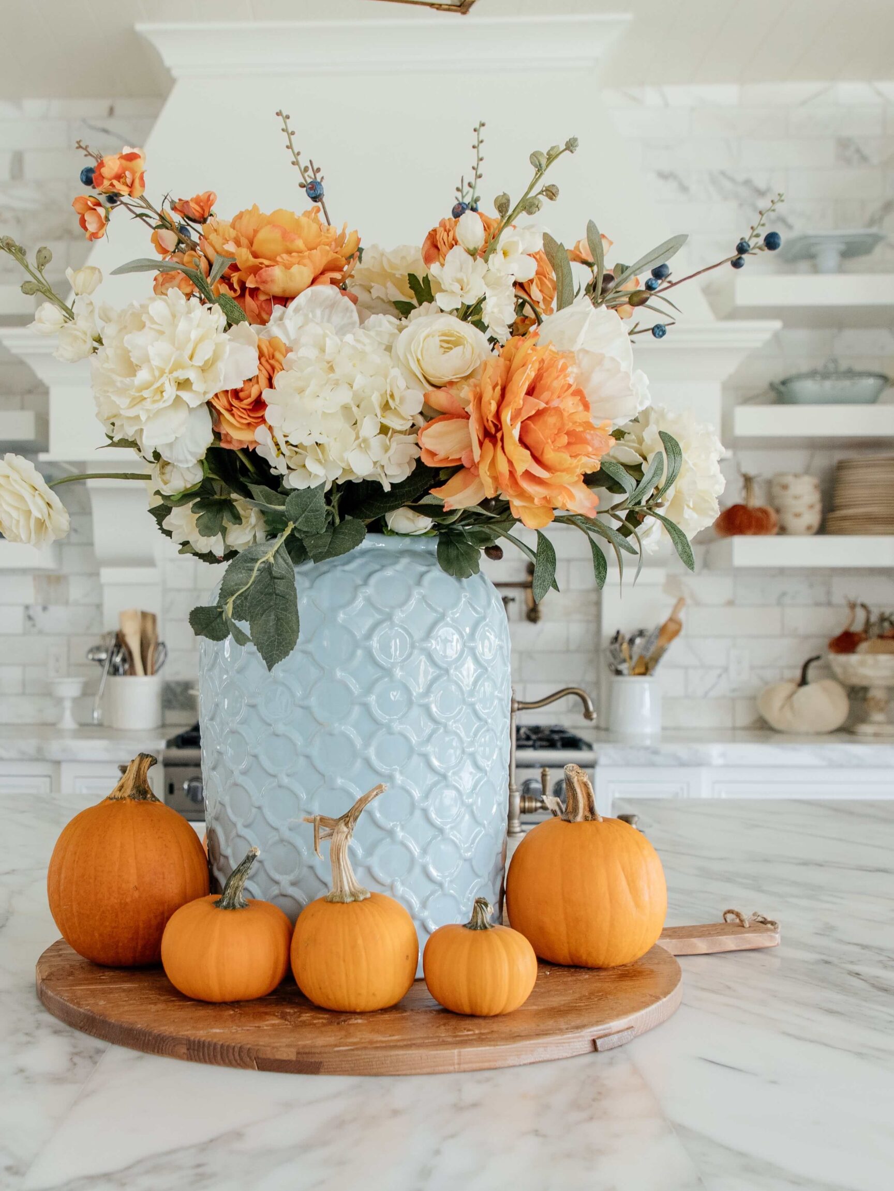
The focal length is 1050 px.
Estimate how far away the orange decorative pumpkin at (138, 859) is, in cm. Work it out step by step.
Edges: (139, 753), (138, 965)
Physical size ≈ 16.0 cm
Apparent size = √((139 - 138)² + (965 - 753)²) = 212 px
Distance from the camera = focal length × physical size / apparent size = 1050 × 16.0 / 212 = 79.2 cm
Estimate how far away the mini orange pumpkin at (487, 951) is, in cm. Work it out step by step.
Edges: (439, 928), (520, 1006)
Physical size ≈ 7.5 cm
Apparent size = √((520 - 439)² + (1006 - 928)²) = 112 px
Distance from the camera = focal length × physical size / apparent size = 1050 × 7.5 / 112 = 70.3 cm
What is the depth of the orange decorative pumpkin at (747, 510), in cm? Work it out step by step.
Edges: (713, 523), (778, 523)
Physical size ≈ 20.9 cm
Apparent size = 778 - 713 = 65 px
Distance from the camera = focal length × physical size / apparent size = 1050 × 20.9 / 65 = 337.6 cm
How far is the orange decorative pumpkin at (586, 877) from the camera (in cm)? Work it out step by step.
Edges: (573, 764), (573, 966)
Physical size ≈ 15.3 cm
Apparent size = 966 - 764 = 202 px
Distance from the camera = focal length × physical size / apparent size = 1050 × 15.3 / 202 = 79.5 cm
